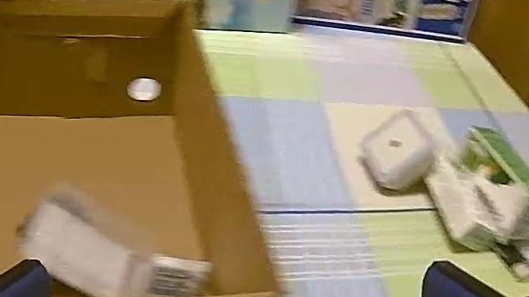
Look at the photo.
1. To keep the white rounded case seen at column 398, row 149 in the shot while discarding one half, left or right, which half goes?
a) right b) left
b) left
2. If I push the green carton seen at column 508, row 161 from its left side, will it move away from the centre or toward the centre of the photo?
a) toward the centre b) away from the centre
b) away from the centre
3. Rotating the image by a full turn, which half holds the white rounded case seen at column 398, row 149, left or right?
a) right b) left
a) right
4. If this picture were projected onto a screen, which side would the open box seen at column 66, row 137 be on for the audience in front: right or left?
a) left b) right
a) left
